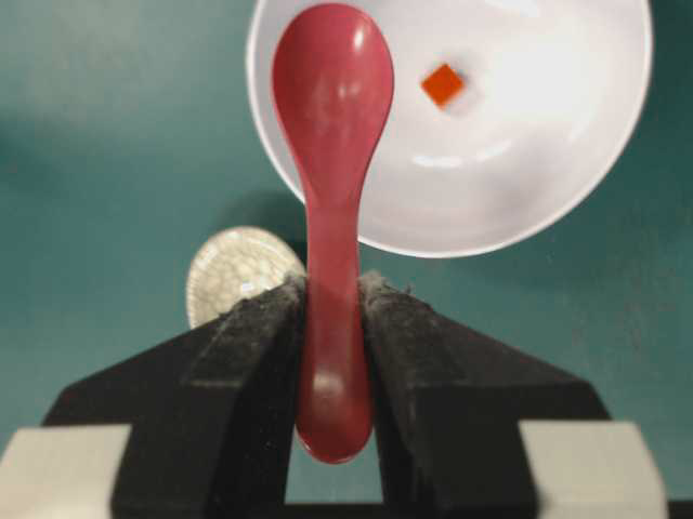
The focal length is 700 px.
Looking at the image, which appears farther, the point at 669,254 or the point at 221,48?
the point at 221,48

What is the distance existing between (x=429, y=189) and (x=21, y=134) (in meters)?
0.229

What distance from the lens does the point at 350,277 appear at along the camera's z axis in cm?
15.9

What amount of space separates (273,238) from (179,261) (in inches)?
2.65

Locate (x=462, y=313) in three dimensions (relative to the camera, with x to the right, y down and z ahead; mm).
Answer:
(58, 21, 340)

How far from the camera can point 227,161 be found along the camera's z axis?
36.0 centimetres

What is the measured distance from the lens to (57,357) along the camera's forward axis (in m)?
0.391

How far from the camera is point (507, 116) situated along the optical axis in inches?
12.47

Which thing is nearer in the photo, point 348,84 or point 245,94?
point 348,84

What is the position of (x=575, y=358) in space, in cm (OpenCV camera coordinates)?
(11.0, 4.2, 33.1)

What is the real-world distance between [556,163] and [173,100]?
0.641 feet

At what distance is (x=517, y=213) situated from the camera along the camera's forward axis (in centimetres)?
28.3

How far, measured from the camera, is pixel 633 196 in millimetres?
319

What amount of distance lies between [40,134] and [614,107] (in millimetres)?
291

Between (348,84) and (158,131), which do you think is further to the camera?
(158,131)

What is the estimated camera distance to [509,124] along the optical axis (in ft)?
1.037

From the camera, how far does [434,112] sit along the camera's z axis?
326 millimetres
